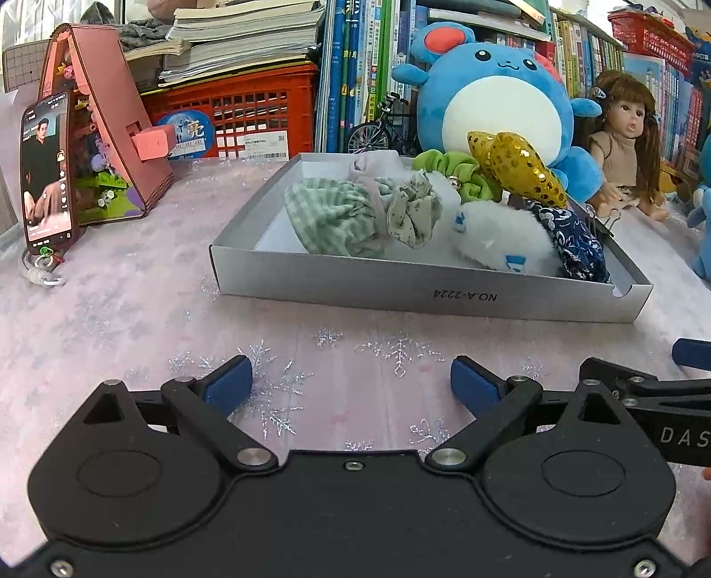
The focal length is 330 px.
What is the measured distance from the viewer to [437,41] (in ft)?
1.089

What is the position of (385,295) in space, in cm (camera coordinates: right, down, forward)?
(1.8, 0.8, 18.6)

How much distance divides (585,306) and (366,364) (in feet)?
0.471

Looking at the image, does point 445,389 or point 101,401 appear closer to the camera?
point 101,401

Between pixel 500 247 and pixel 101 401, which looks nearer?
pixel 101 401

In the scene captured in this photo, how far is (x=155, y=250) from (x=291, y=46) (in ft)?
0.912

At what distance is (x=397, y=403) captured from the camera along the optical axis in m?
0.144

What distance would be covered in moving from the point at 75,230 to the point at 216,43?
10.98 inches

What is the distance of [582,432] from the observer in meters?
0.057

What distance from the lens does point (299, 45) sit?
12.45 inches

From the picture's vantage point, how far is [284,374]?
0.155 m

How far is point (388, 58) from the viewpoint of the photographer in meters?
0.381

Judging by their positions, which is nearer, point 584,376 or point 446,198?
point 584,376

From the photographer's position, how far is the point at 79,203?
0.926ft

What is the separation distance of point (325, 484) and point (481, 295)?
0.151 metres

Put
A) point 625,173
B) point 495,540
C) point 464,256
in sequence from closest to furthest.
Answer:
point 495,540
point 464,256
point 625,173

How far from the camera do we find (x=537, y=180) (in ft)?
0.698

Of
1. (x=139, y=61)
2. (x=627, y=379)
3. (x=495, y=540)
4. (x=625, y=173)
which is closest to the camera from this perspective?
(x=495, y=540)

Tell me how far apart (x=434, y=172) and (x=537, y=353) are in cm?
16.7

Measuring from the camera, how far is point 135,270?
0.720 feet

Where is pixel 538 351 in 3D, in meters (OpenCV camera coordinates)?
(0.107, 0.041, 0.168)

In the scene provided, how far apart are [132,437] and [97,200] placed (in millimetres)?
359

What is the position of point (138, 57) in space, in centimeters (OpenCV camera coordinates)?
(-26.7, -27.7, 27.7)
